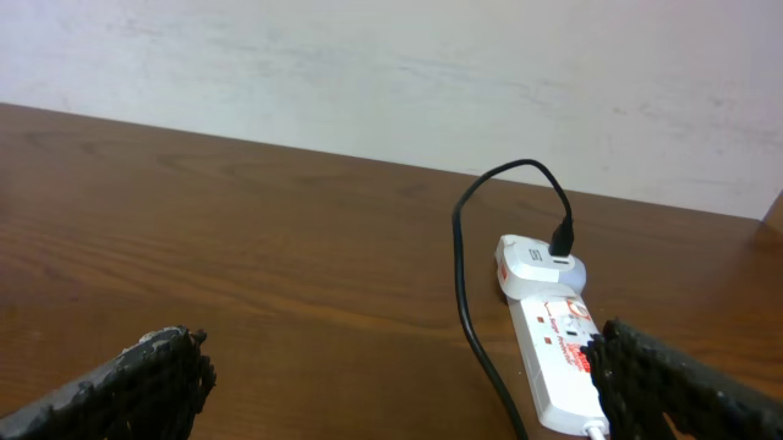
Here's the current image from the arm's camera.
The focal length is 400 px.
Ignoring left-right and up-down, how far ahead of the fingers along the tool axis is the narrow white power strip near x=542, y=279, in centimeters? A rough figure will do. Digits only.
22

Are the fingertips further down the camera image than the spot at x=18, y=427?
no

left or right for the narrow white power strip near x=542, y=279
right

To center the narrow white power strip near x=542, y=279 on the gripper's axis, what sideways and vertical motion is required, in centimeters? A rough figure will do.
right 13, down 12

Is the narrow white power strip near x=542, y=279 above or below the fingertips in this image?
above

